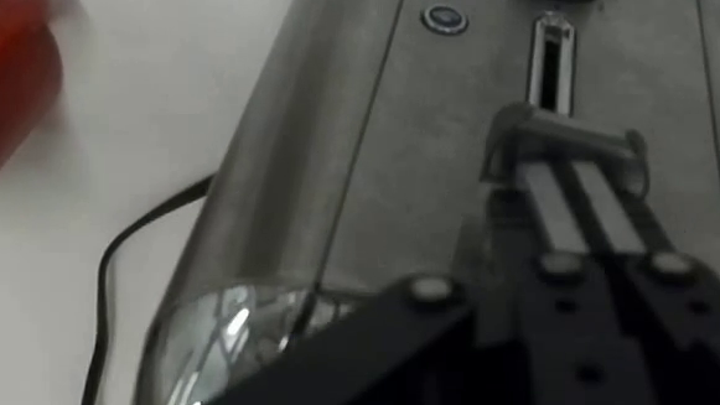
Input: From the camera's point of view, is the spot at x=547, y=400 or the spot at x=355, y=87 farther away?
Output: I think the spot at x=355, y=87.
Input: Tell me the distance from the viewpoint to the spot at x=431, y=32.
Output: Maybe 8.5in.
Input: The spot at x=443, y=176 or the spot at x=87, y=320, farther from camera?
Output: The spot at x=87, y=320, I'd say.
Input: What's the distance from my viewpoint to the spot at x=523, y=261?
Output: Depth: 5.3in.
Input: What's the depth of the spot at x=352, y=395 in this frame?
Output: The depth is 4.1in.
